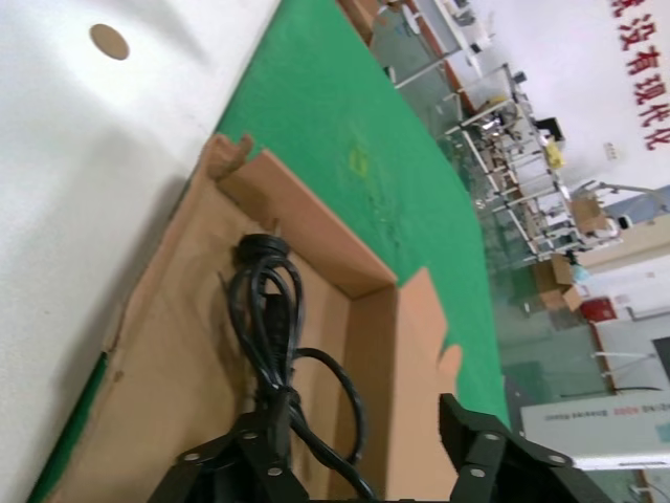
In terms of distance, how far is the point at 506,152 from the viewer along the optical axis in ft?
14.680

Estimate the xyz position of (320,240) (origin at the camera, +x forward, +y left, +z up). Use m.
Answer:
(0.341, 0.014, 0.011)

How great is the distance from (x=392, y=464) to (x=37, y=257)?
25.2cm

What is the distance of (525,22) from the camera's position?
4.162 meters

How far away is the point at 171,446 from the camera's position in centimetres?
21.8

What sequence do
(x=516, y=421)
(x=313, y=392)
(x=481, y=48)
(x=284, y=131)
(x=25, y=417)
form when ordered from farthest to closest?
(x=481, y=48)
(x=516, y=421)
(x=284, y=131)
(x=313, y=392)
(x=25, y=417)

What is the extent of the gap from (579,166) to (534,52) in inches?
61.56

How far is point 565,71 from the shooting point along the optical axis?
4406 mm

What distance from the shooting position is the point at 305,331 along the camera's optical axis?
0.334 m

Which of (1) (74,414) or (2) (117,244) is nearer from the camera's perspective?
(1) (74,414)

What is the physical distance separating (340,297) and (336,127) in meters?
0.227

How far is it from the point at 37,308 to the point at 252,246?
0.130 metres

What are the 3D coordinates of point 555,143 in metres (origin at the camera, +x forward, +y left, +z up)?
(4.258, -2.281, 1.161)

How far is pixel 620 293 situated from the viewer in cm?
575.8

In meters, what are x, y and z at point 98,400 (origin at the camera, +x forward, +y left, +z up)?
(0.159, 0.093, -0.058)

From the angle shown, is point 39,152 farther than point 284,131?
No

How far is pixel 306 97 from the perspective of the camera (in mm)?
465

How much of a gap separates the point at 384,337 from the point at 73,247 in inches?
9.37

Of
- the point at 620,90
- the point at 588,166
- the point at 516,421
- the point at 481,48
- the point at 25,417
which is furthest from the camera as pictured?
the point at 588,166

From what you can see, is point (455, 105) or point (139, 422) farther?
point (455, 105)

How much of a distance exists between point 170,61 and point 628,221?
6115 millimetres

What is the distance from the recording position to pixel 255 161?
28.3 centimetres

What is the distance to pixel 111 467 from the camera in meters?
0.192
